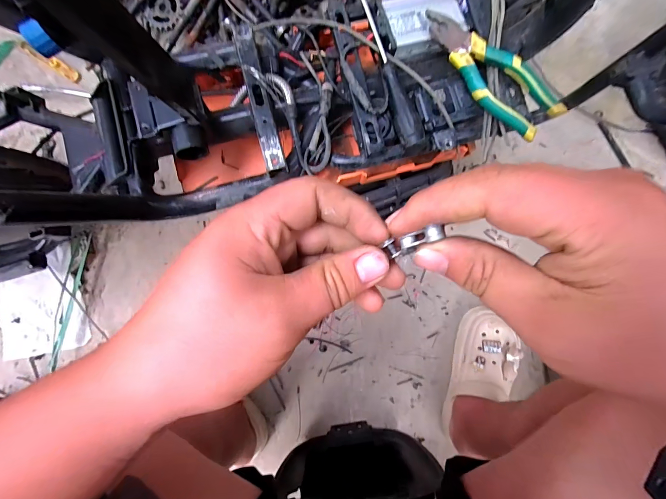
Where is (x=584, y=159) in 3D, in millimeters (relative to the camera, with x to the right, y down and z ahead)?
(529, -190, 706)

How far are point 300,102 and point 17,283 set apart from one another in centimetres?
65.5

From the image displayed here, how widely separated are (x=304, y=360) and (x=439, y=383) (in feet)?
0.90

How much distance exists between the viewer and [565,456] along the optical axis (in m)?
0.27

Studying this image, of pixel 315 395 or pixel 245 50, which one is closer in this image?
pixel 245 50

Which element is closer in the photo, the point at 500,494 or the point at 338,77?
the point at 500,494

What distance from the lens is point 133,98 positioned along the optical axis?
0.39 m

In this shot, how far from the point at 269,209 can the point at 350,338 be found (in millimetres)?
569

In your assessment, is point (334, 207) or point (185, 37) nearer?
point (334, 207)

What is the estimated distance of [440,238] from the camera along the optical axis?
0.474 ft

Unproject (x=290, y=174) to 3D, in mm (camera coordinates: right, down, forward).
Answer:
(-55, -96, 426)

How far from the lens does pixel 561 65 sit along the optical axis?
2.335ft

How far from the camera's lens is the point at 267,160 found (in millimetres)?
394

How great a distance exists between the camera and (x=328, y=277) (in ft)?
0.50

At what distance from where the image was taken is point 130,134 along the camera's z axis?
0.39 meters

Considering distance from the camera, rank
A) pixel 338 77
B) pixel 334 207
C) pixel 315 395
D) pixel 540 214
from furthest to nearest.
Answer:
pixel 315 395 → pixel 338 77 → pixel 334 207 → pixel 540 214

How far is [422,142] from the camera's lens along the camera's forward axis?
0.40 m

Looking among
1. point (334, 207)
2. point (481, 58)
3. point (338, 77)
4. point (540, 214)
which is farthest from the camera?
point (338, 77)

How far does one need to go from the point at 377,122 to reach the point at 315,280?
0.32 metres

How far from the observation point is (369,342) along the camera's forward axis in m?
0.68

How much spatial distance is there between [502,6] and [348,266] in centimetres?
43.7

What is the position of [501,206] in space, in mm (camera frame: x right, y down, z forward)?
(59, -15, 117)

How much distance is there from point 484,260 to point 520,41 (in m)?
0.41
